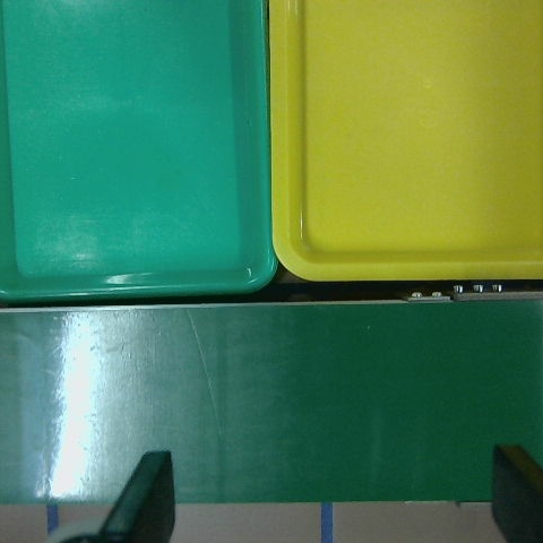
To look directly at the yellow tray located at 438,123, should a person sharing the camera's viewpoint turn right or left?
right
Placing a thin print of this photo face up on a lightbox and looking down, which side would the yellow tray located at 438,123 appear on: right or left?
right
